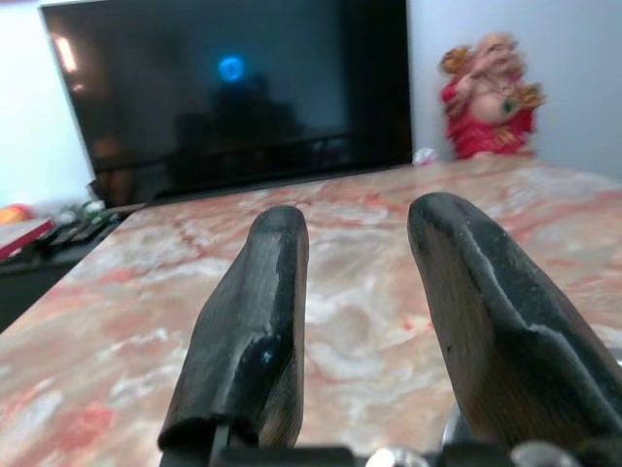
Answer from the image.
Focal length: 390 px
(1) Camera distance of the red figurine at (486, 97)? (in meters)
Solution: Around 1.273 meters.
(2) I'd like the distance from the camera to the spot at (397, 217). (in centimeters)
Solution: Somewhere near 61.6 centimeters.
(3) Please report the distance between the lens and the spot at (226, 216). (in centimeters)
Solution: Roughly 75.9 centimeters.
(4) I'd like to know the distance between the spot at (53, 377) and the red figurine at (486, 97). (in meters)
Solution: I get 1.341 meters.
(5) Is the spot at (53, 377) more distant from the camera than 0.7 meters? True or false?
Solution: False.
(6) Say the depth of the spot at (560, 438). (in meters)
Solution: I'd say 0.060 meters.
